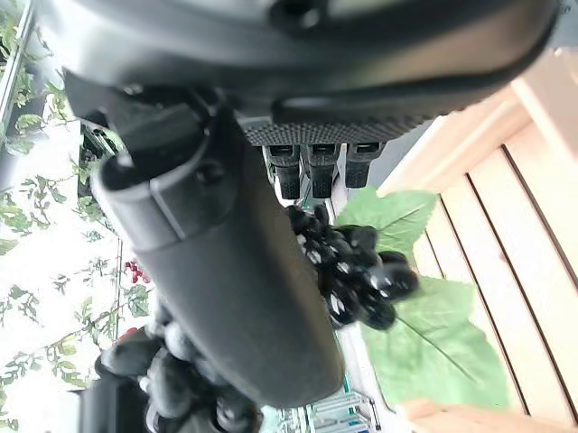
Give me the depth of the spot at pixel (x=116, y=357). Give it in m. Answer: 0.168
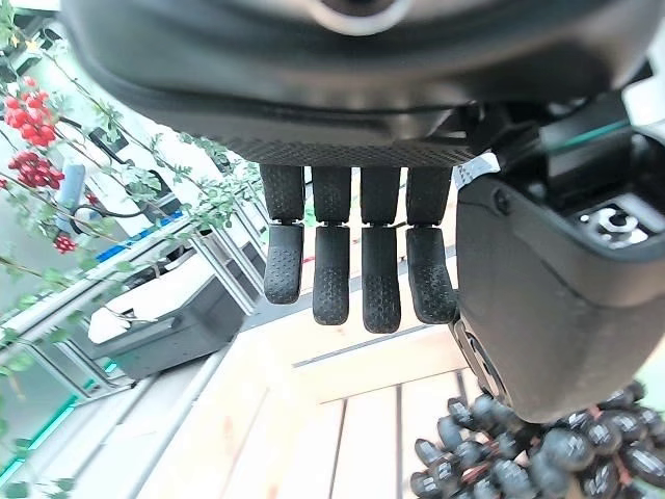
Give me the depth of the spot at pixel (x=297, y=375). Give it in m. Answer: 0.398
